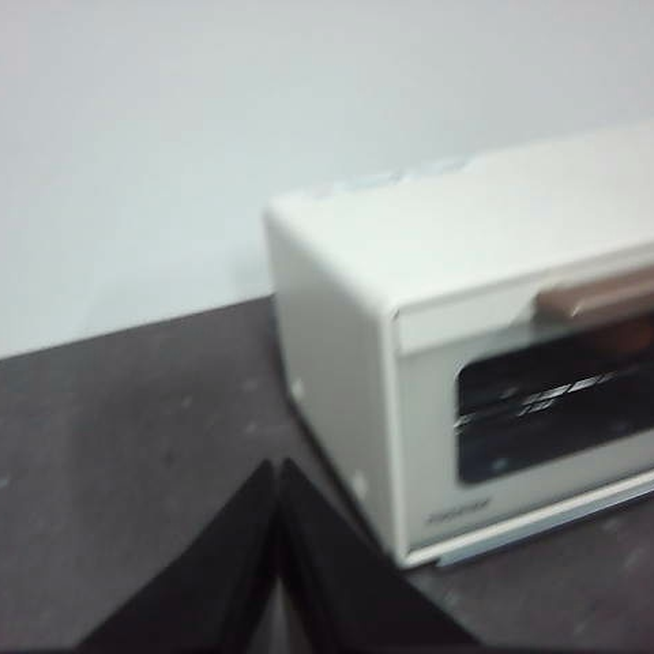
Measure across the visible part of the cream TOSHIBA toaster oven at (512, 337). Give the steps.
Real size ≈ 26.8 cm
Endpoints: (475, 158), (552, 527)
Size in the image = √((552 - 475)² + (527 - 158)²) = 377 px
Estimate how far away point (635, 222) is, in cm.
32.9
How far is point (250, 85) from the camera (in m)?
0.668
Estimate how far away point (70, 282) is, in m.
0.710
